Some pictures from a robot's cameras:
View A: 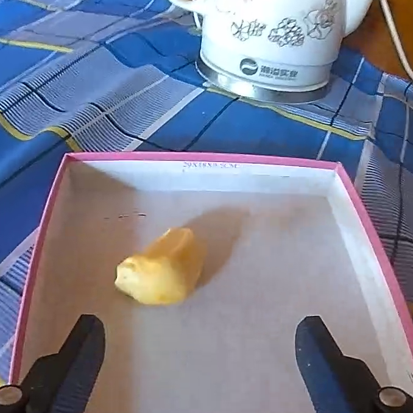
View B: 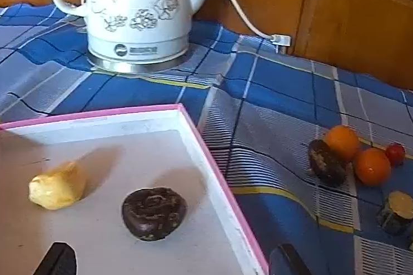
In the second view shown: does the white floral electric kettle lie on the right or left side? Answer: left
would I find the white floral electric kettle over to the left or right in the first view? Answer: right
